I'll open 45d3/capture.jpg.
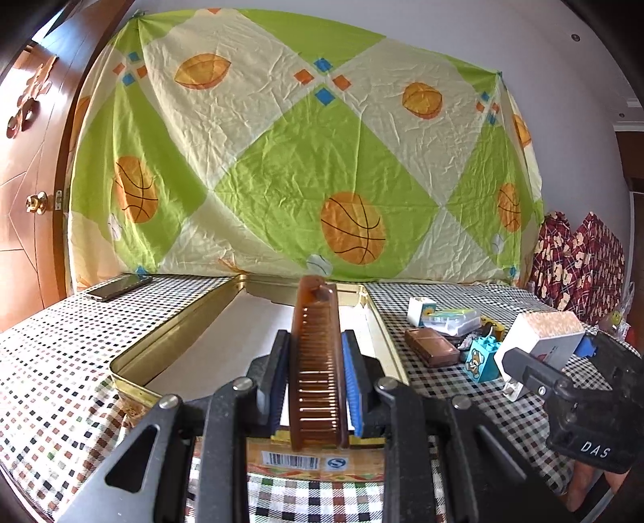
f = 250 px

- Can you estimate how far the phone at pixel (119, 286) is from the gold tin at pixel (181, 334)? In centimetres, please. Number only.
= 32.0
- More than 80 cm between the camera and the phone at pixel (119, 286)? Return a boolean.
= False
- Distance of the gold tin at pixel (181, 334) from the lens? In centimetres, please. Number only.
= 21.2
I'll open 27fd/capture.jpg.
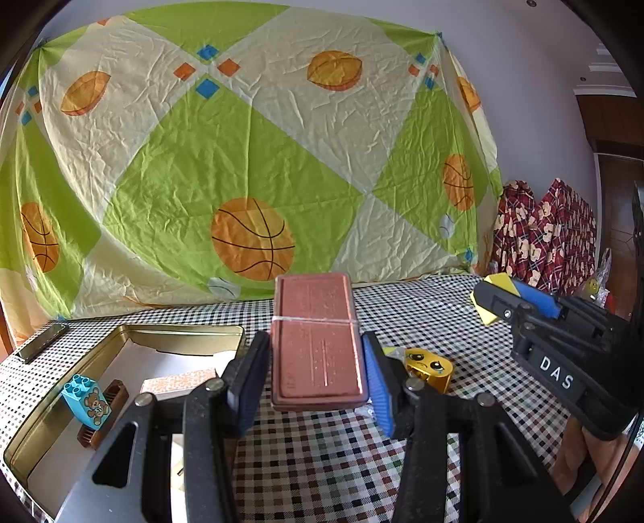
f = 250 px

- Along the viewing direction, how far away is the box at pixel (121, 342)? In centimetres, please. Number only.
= 25.9
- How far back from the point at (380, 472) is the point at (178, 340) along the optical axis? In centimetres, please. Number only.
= 14.4
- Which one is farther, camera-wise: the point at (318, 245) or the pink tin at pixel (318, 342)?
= point at (318, 245)
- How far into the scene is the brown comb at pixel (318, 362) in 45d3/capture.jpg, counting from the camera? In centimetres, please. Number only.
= 10.8
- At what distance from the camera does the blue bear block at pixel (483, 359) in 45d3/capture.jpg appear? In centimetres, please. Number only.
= 19.8
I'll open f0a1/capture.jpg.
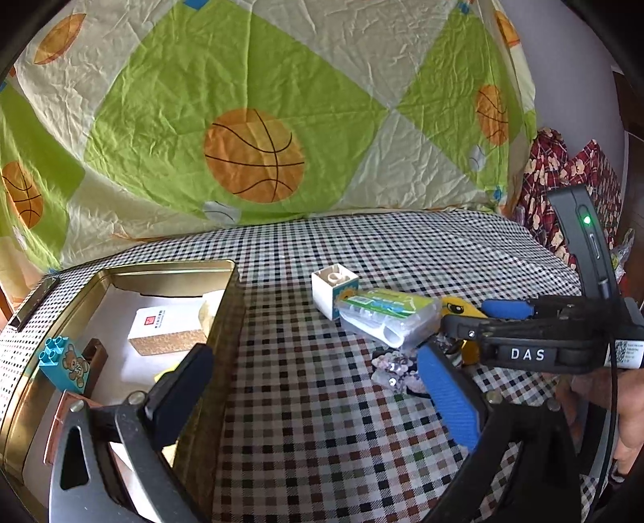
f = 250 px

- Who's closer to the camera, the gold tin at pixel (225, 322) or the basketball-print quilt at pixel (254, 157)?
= gold tin
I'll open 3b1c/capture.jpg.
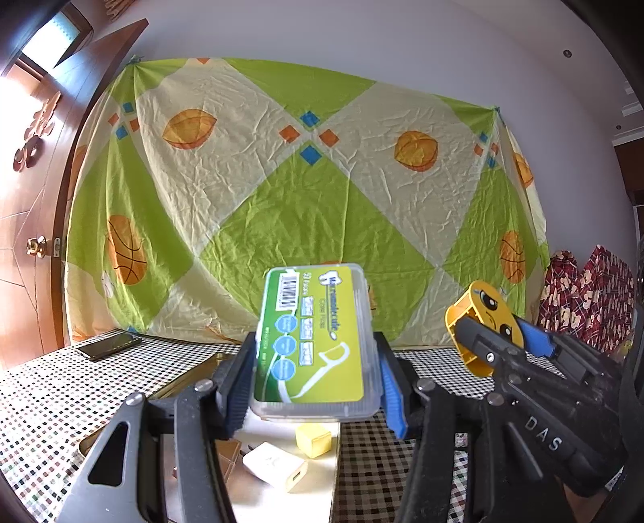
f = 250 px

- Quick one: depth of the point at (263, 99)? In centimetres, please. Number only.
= 47.5
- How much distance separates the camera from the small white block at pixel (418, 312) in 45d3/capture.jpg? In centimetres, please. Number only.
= 33.8
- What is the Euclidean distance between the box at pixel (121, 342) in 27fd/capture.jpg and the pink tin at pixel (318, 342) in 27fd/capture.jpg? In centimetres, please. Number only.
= 31.8
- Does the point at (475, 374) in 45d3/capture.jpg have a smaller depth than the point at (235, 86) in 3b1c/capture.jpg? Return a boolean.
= True
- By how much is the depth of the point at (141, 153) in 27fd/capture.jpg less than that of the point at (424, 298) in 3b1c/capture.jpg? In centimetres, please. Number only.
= 21.5
